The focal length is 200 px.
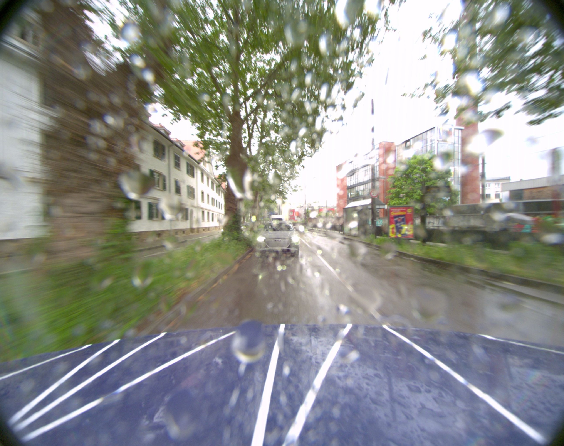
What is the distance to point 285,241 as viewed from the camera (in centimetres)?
854

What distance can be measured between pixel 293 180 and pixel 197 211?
14.5m

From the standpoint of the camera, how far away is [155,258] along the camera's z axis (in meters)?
6.09

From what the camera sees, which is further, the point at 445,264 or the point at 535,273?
the point at 445,264

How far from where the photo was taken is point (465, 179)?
36.5m

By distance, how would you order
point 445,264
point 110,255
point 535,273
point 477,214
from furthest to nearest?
1. point 477,214
2. point 445,264
3. point 535,273
4. point 110,255

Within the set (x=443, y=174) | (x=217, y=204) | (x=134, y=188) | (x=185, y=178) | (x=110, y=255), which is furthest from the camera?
(x=217, y=204)

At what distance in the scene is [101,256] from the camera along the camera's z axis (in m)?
2.96

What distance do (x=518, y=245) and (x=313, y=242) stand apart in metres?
10.4

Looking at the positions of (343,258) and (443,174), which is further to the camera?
(443,174)

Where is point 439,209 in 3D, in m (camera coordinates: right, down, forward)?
(24.58, -2.45, 31.17)

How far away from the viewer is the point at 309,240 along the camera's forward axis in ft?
57.5

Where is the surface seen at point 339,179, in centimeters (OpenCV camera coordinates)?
(1649, -1322, 5773)

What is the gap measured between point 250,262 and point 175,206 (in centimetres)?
1766

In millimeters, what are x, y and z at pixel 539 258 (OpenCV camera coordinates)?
(7197, 925, 5556)

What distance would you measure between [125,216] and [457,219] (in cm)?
2324

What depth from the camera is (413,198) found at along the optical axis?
1247 inches

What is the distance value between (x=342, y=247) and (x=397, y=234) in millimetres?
3092

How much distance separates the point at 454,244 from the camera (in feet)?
30.2

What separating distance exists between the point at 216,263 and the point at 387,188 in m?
42.8

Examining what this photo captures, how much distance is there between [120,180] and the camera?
313 cm

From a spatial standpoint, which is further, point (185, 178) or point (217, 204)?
point (217, 204)

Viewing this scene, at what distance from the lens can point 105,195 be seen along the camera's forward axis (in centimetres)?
304
